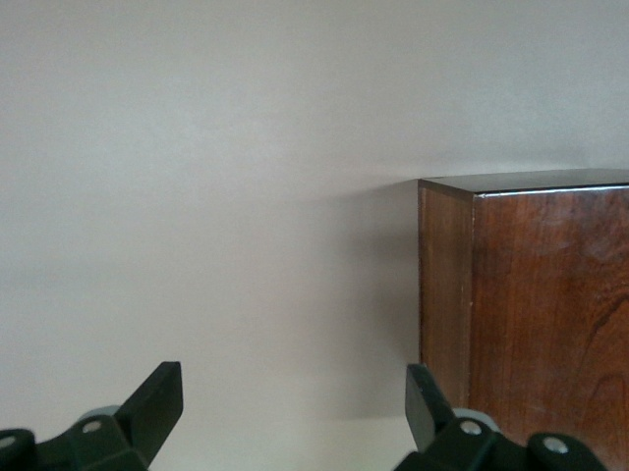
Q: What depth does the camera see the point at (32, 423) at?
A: It's 66.3 cm away.
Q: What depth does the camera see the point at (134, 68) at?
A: It's 53.8 cm away.
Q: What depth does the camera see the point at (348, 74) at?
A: It's 53.8 cm away.
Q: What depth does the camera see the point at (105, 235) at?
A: It's 59.1 cm away.
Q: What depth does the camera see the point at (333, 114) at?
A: It's 55.0 cm away.
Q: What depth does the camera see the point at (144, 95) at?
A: It's 54.6 cm away.
